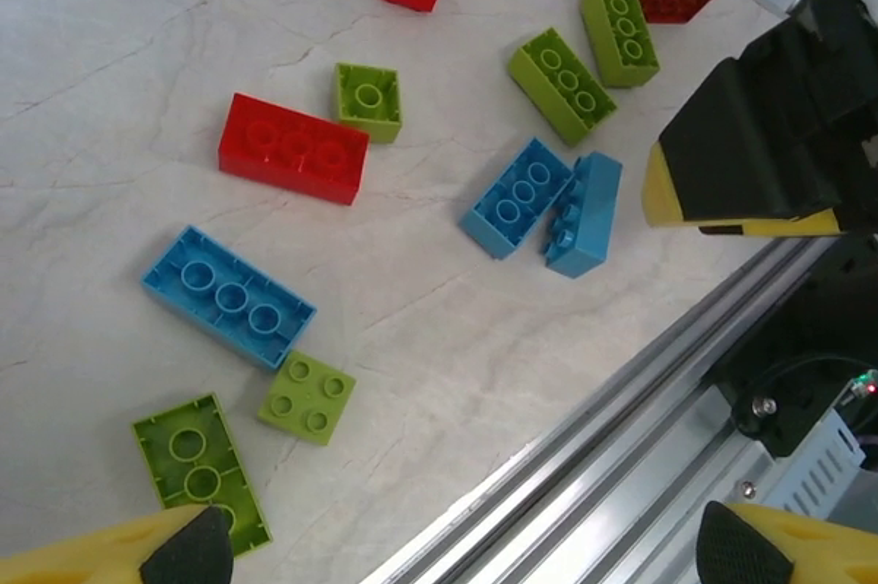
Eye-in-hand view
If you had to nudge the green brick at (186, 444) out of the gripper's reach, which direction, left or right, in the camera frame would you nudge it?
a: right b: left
b
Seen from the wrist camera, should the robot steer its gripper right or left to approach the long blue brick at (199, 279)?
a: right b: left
b
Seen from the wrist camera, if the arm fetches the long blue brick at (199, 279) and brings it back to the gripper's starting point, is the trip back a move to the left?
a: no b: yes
a
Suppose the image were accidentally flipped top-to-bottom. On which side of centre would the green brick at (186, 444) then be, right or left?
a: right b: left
b
